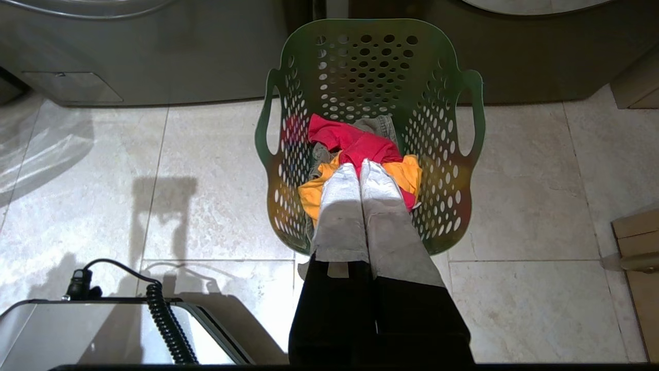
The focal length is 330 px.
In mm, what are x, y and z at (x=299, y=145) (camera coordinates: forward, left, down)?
(625, 59, -77)

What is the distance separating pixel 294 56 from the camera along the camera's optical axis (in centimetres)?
56.0

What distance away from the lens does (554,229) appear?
29.58 inches

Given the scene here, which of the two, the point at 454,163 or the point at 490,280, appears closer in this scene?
the point at 454,163

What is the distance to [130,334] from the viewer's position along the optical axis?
0.438m

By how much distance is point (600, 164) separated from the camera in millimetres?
803

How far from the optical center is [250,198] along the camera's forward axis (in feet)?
2.504

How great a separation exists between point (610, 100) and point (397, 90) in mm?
610

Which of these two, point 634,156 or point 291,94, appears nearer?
point 291,94

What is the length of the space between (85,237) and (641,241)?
1.190 metres

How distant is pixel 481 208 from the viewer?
0.764m

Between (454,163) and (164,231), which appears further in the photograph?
(164,231)

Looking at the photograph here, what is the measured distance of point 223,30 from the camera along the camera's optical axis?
2.067 feet

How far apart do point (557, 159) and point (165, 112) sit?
0.987 meters

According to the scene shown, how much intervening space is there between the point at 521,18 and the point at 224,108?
2.189 feet

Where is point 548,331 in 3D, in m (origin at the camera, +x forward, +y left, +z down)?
(0.670, -0.445, 0.296)

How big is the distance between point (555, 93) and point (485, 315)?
55.2cm

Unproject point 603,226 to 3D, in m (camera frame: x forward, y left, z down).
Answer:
(0.749, -0.624, 0.093)

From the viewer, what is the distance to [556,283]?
0.703 meters

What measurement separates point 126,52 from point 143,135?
0.737 ft

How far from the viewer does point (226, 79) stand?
0.758 meters
